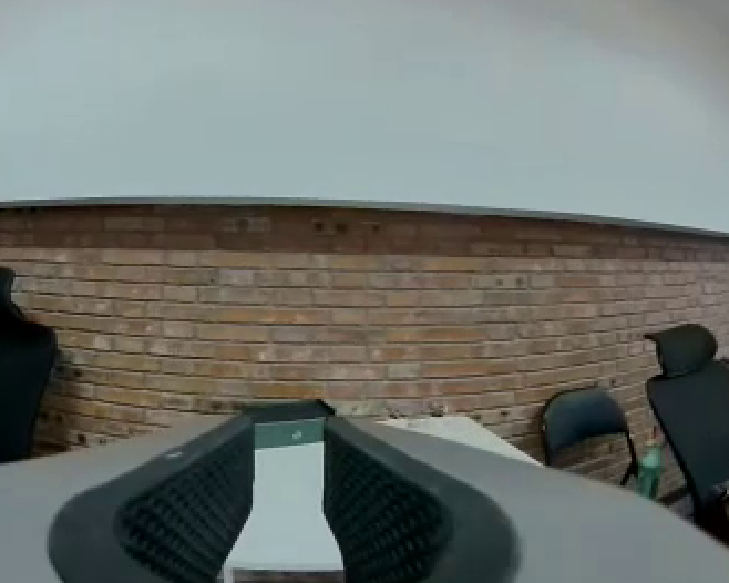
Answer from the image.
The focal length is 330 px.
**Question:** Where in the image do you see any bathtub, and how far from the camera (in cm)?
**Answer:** no bathtub in view

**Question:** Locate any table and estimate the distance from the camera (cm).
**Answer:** x=293, y=544, 48.9 centimeters

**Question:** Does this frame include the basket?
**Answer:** nope

